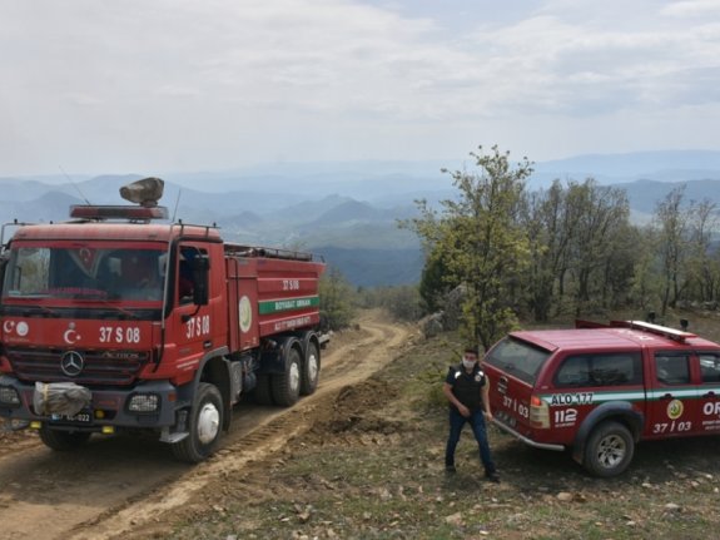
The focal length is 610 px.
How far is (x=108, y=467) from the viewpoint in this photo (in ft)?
28.3

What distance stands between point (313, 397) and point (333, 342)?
13.8m

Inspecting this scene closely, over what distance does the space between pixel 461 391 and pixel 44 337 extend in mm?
5430

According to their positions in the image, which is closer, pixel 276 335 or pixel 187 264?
pixel 187 264

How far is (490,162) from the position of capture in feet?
36.0

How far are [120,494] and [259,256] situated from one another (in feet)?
17.5

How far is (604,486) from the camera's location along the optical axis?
768cm

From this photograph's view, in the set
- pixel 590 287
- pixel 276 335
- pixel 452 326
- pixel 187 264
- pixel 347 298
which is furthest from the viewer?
pixel 347 298

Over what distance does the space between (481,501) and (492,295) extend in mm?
5178

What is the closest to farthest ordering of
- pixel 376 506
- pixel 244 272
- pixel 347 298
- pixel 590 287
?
pixel 376 506 < pixel 244 272 < pixel 590 287 < pixel 347 298

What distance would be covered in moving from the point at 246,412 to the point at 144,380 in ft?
14.8

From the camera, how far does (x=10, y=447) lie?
9.47m

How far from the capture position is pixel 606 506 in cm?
679

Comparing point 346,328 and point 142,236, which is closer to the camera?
point 142,236

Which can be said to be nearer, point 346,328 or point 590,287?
point 590,287

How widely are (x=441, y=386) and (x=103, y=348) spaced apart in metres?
6.16

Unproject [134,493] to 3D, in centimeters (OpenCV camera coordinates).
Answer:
(-285, 283, 778)

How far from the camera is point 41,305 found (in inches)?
314

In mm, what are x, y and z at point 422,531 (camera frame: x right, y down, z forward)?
(642, 2675, 6165)

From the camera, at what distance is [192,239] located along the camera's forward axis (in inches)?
345

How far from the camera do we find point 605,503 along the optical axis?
23.0ft

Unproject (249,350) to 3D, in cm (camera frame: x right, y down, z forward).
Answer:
(-204, 149, 1129)

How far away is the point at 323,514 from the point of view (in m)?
6.77
